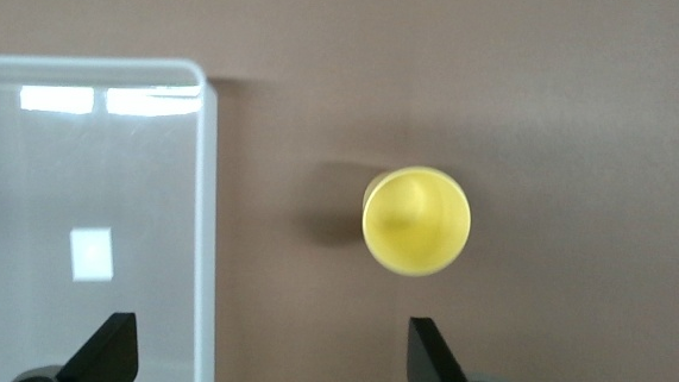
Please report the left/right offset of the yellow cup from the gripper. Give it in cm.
10.9 centimeters right
